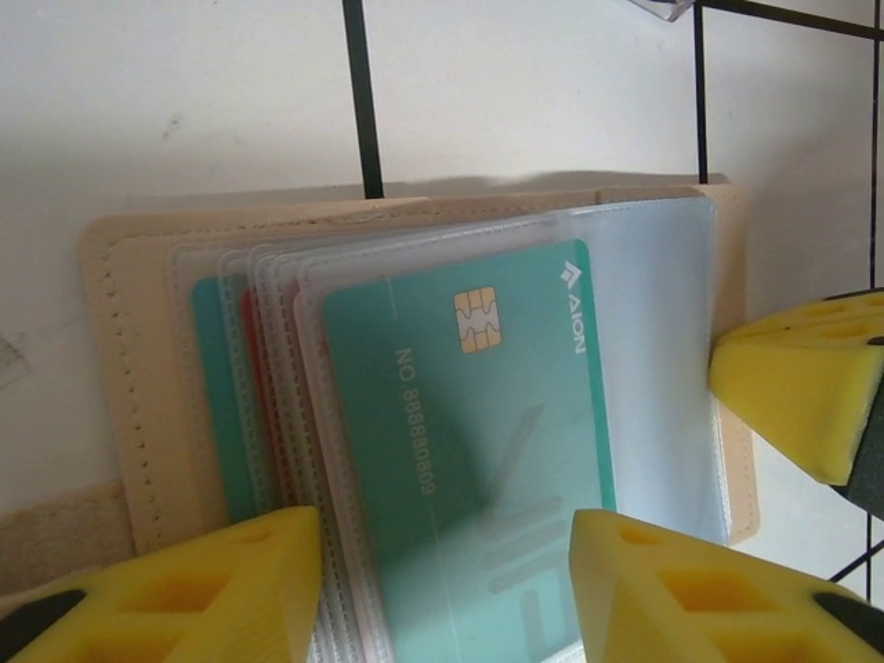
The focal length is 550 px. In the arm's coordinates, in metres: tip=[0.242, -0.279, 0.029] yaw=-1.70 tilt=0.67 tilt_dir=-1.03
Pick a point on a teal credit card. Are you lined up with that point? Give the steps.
Teal credit card: pixel (467, 365)
Going straight down, the gripper lands at: (434, 524)
Gap right in the picture ≈ 0.006 m
Gap up in the picture ≈ 0.028 m
Picture right, in the arm's axes = (cos(yaw), sin(yaw)) = (cos(-1.70), sin(-1.70)) = (-0.129, -0.992)
Picture up, in the arm's axes = (-sin(yaw), cos(yaw)) = (0.992, -0.129)
Move = gap right × picture right + gap up × picture up = 0.006 × (-0.129, -0.992) + 0.028 × (0.992, -0.129) = (0.027, -0.010) m
Goal = tip + move = (0.242, -0.279) + (0.027, -0.010) = (0.269, -0.289) m
Length of the move = √(0.027² + (-0.010)²) = 0.029 m
Lined up (within 0.02 m)? 0.029 ≥ 0.02, so no
